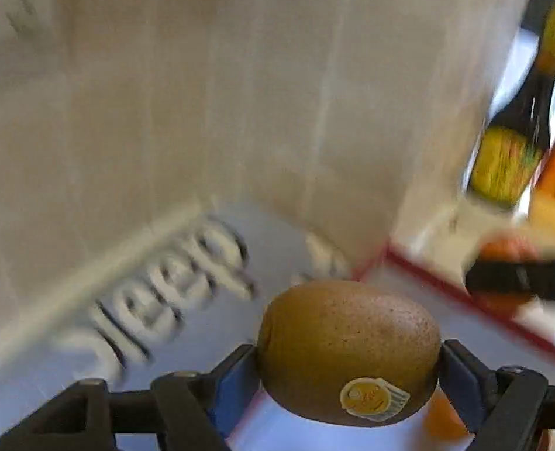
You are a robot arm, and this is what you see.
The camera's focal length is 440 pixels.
the brown kiwi at column 347, row 347 camera range:
121 millimeters
distance the brown kiwi at column 347, row 347 to point column 339, row 201:
238 millimeters
closest to lens, point column 508, row 441 or the blue mat at column 160, row 306:
Point column 508, row 441
which farther point column 339, row 201 or point column 338, row 51:
Point column 339, row 201
point column 120, row 70 z-depth:
286 millimeters
distance from camera to point column 500, row 364:
300 millimeters
range to point column 310, row 70:
312 millimeters
